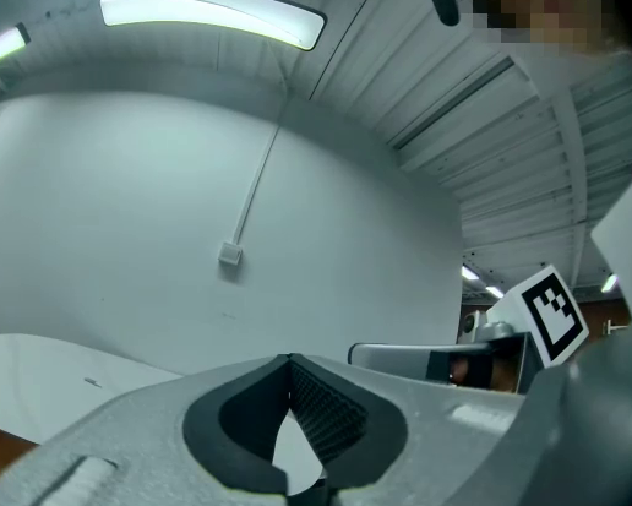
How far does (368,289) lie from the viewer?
3.513 ft

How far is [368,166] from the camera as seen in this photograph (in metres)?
1.276

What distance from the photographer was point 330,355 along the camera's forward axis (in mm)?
895

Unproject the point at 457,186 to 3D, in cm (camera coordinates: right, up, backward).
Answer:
(152.8, 72.2, -172.9)

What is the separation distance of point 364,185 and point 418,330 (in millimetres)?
1093

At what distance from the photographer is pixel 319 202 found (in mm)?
1032

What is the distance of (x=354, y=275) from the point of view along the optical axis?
104.7cm

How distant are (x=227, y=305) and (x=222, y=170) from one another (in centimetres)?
67.2

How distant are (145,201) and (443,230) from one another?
2.205 metres

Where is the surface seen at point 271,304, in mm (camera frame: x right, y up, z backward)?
(-207, -241, -822)

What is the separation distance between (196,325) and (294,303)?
18.27 inches

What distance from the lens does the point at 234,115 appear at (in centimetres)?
91.8

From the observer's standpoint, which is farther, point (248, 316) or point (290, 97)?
point (290, 97)

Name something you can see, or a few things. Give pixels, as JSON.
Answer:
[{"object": "table", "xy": [26, 377]}]

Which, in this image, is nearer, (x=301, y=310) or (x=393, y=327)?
(x=301, y=310)

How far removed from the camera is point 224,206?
0.810 m

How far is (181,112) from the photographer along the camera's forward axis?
786 mm

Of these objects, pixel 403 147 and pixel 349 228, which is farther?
pixel 403 147
